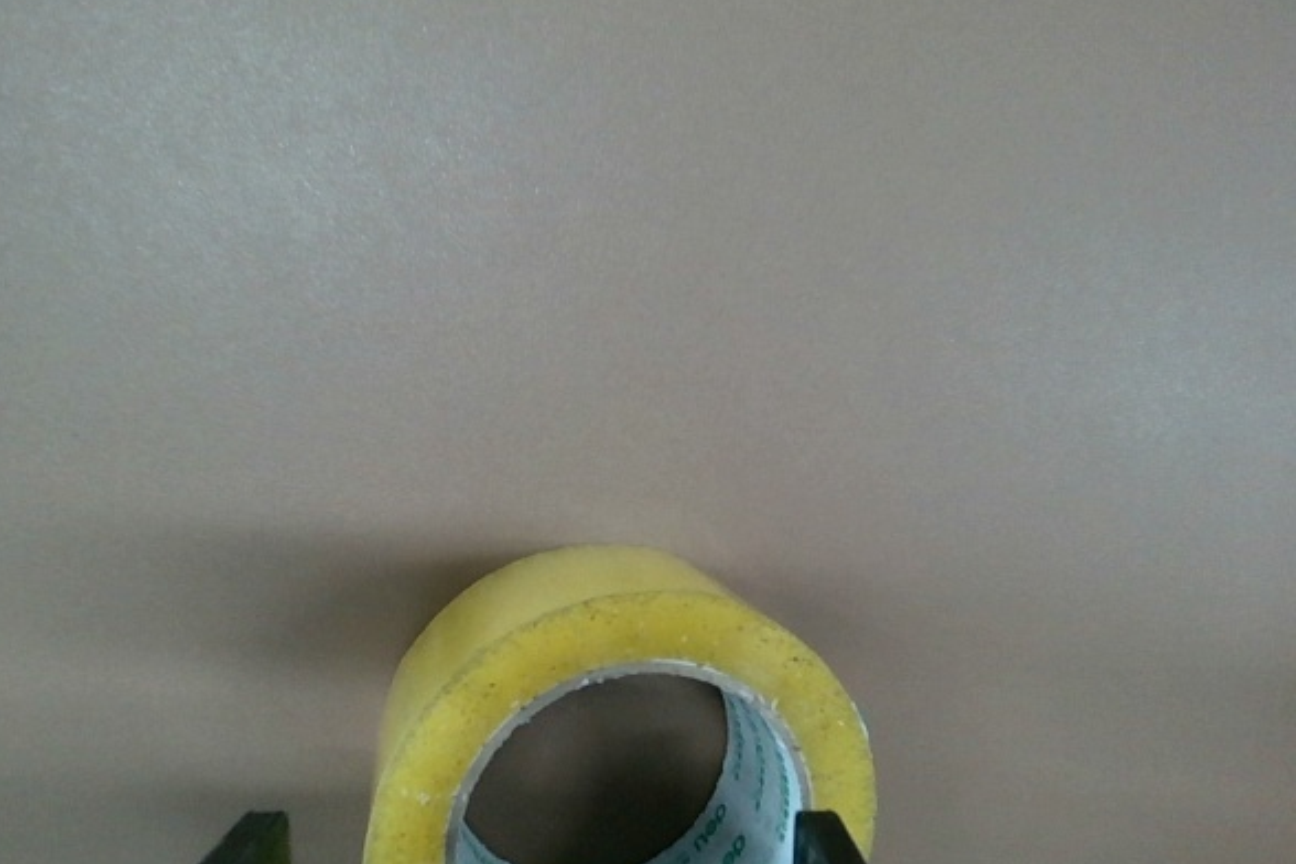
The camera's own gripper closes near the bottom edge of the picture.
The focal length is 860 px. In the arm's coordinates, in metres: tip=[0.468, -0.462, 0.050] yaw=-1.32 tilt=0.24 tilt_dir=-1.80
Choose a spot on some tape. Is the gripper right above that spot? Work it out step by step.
Tape: pixel (549, 655)
Going straight down, the gripper lands at: (512, 716)
Error right in the image ≈ 0.003 m
Error up in the image ≈ 0.034 m
Image right, in the arm's axes = (cos(yaw), sin(yaw)) = (cos(-1.32), sin(-1.32)) = (0.248, -0.969)
Image up, in the arm's axes = (-sin(yaw), cos(yaw)) = (0.969, 0.248)
Move = error right × image right + error up × image up = 0.003 × (0.248, -0.969) + 0.034 × (0.969, 0.248) = (0.034, 0.006) m
Goal = tip + move = (0.468, -0.462) + (0.034, 0.006) = (0.502, -0.456) m
Distance to move = √(0.034² + 0.006²) = 0.035 m
Lined up (within 0.02 m)? 0.035 ≥ 0.02, so no
